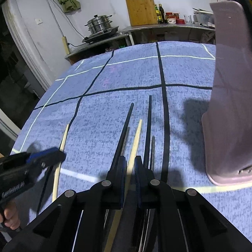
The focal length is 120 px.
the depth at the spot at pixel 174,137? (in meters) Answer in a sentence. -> The image puts the spot at pixel 174,137 at a depth of 0.130 metres.
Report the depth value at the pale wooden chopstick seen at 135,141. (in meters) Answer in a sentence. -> The pale wooden chopstick seen at 135,141 sits 0.141 metres from the camera.
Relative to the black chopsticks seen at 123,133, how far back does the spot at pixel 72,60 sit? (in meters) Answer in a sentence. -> Relative to the black chopsticks seen at 123,133, the spot at pixel 72,60 is further back by 0.974 metres.
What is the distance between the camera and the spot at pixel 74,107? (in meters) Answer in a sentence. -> From the lens, the spot at pixel 74,107 is about 0.228 metres away.
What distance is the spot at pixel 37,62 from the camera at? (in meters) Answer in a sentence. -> In camera coordinates, the spot at pixel 37,62 has a depth of 0.790 metres.
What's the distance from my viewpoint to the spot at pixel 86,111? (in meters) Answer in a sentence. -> The depth at the spot at pixel 86,111 is 0.207 metres.
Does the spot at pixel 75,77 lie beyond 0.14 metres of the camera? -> Yep
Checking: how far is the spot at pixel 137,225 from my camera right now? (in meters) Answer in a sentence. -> The distance between the lens and the spot at pixel 137,225 is 0.083 metres.
